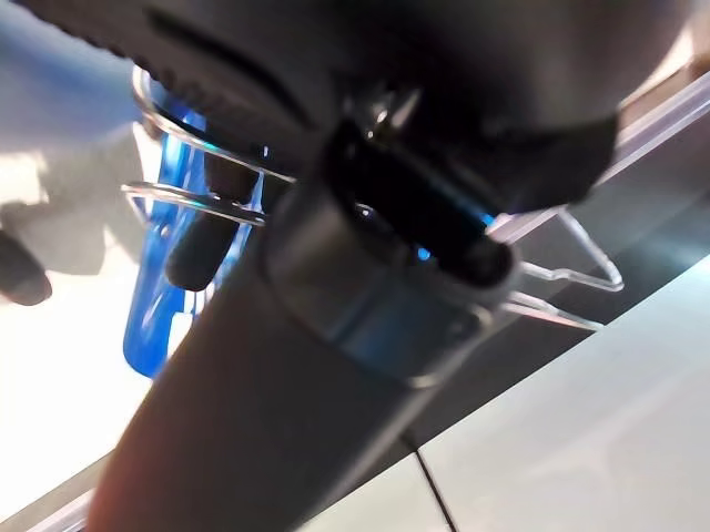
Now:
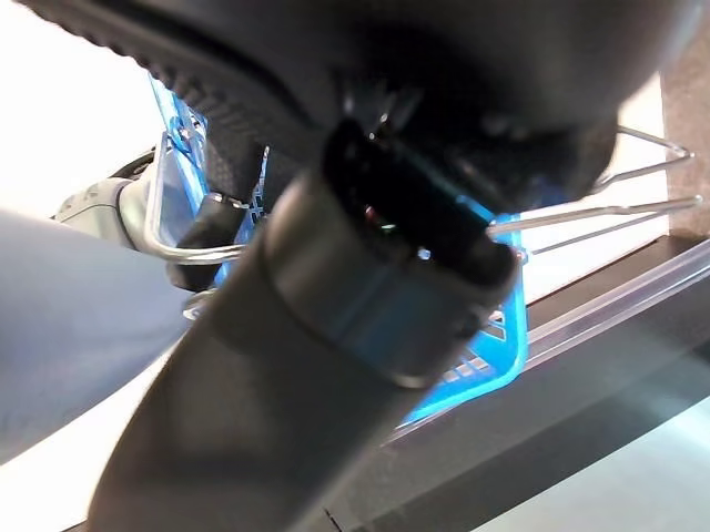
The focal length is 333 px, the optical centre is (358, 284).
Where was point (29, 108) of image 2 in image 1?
out of view
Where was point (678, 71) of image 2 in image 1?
out of view
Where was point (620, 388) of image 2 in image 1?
[648, 225]
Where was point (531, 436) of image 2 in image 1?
[555, 288]
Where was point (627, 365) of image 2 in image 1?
[656, 197]
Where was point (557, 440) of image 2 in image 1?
[581, 290]
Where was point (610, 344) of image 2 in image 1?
[639, 173]
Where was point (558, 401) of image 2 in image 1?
[582, 246]
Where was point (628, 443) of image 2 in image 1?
[654, 287]
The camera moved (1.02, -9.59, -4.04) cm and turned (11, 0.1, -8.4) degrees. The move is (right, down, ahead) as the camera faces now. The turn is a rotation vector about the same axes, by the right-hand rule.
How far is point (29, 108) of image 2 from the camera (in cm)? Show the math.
Match in image 1: out of view, so can't triangulate
Depth ≈ 37.7 cm
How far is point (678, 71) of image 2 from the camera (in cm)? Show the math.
Match in image 1: out of view, so can't triangulate
Depth ≈ 50.1 cm
